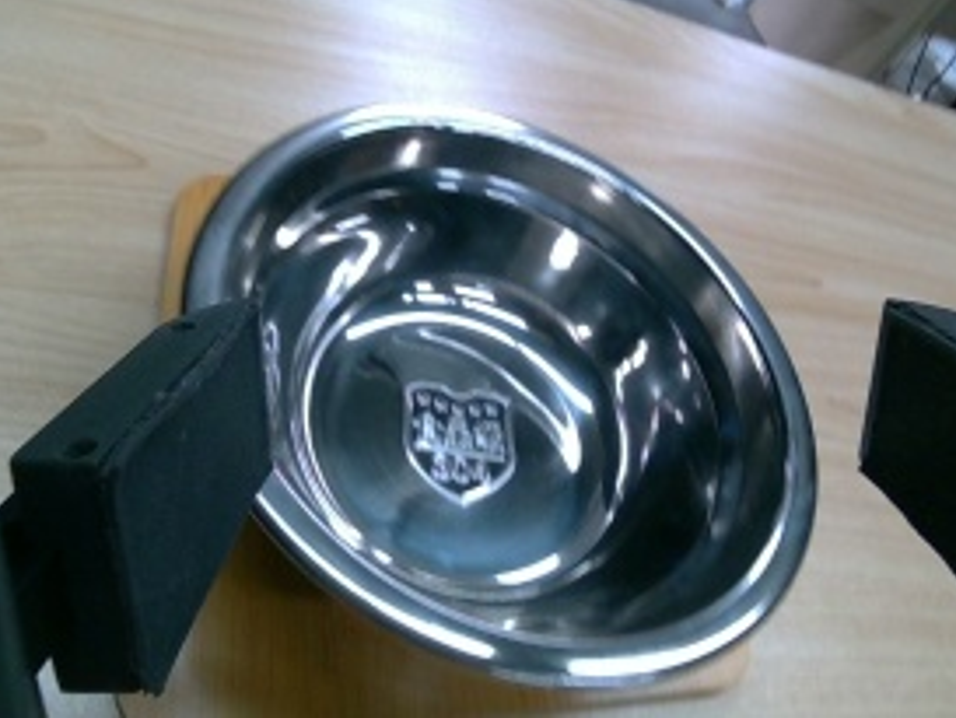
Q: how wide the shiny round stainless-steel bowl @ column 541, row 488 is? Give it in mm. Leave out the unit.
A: 124
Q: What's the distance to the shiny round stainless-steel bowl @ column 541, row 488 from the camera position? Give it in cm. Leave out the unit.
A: 18.7
